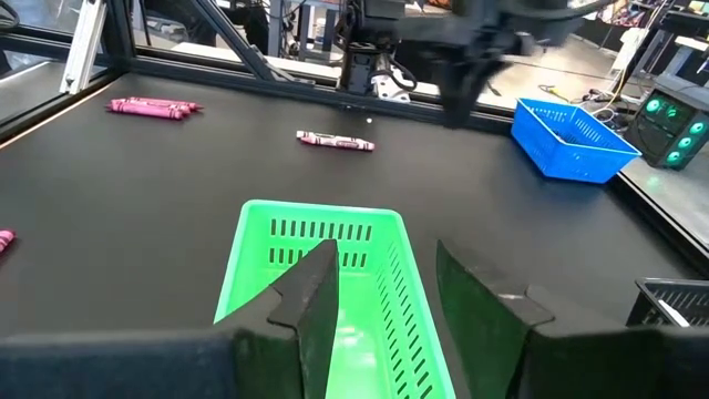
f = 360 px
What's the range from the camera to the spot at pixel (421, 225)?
~35 cm
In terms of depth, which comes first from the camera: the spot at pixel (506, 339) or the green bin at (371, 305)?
the spot at pixel (506, 339)
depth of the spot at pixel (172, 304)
~24 cm
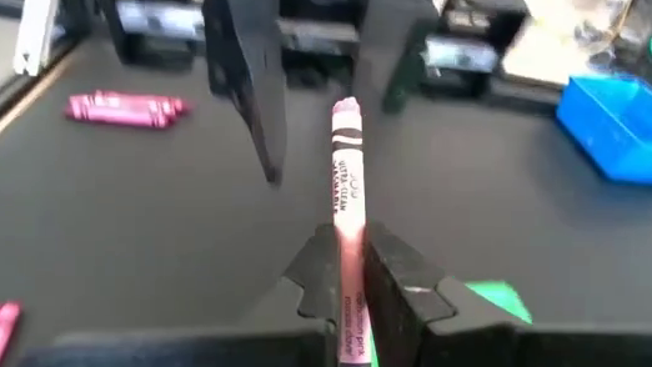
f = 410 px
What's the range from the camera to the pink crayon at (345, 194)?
~11 cm
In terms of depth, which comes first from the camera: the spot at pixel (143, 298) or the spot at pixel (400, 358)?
the spot at pixel (400, 358)
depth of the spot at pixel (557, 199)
~41 cm
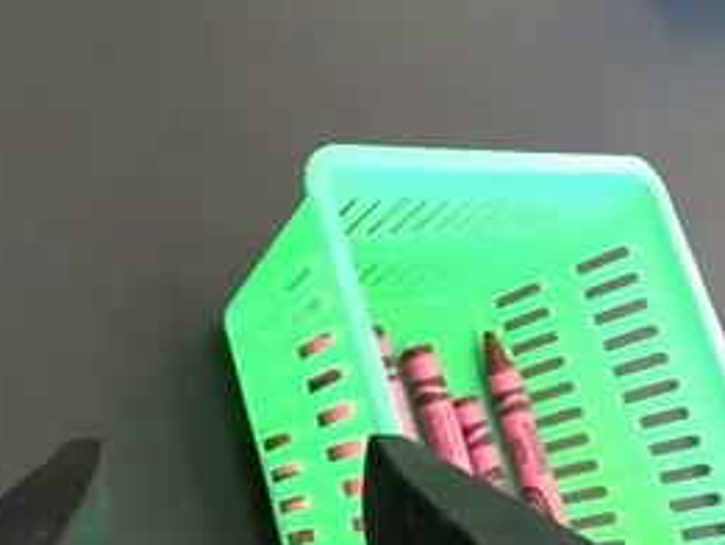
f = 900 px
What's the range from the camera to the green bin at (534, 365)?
~26 cm
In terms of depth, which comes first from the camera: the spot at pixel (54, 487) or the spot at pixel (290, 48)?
the spot at pixel (54, 487)
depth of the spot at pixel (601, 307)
~25 cm
